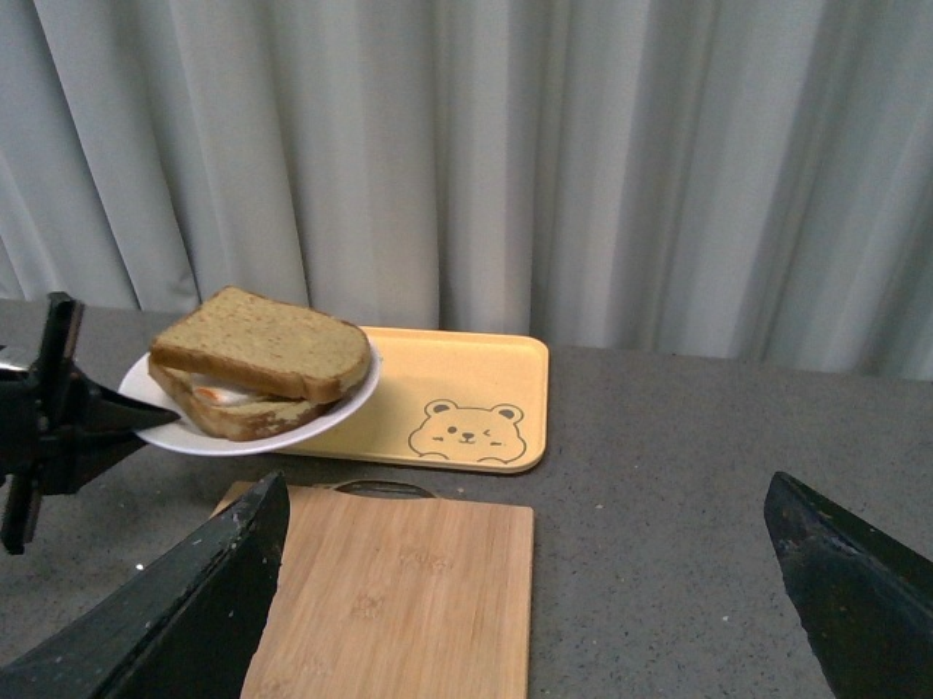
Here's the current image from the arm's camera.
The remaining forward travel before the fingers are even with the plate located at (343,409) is 11.3 inches.
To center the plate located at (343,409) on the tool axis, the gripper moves 4.1 inches to the left and 7.4 inches down.
